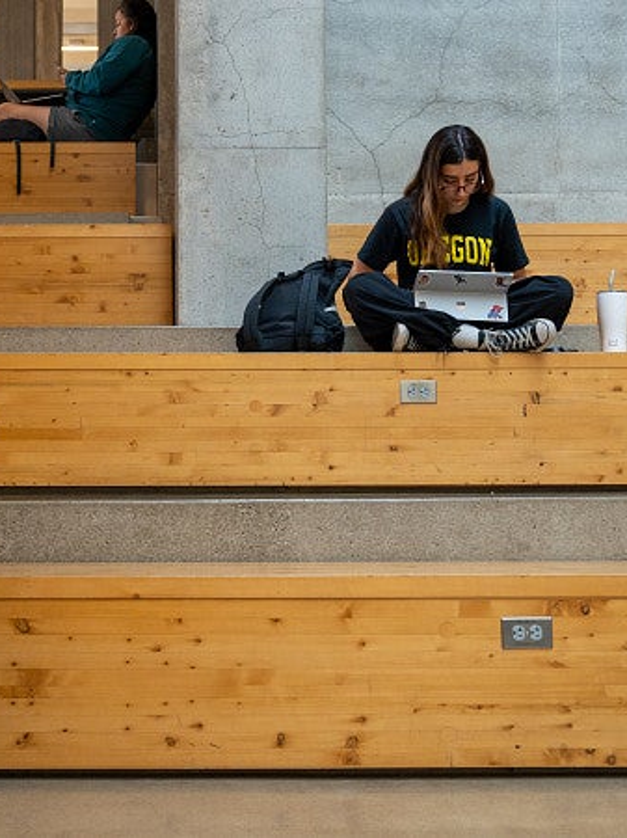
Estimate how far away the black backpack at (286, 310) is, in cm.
358.6
